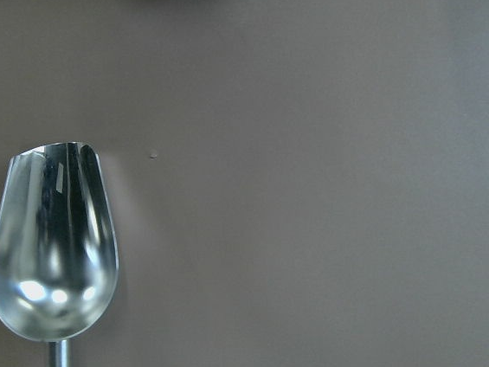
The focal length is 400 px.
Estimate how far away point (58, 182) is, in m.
0.300
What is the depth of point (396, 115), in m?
0.301
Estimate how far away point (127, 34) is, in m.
0.315
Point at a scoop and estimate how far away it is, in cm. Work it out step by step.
Position in the image: (53, 263)
Opposite edges: (40, 340), (76, 142)
Apparent span = sqrt((76 - 40)^2 + (340 - 142)^2) = 201 px
Actual span: about 15.3 cm
Distance from the camera = focal length * actual span / apparent span = 400 * 15.3 / 201 = 30.4 cm
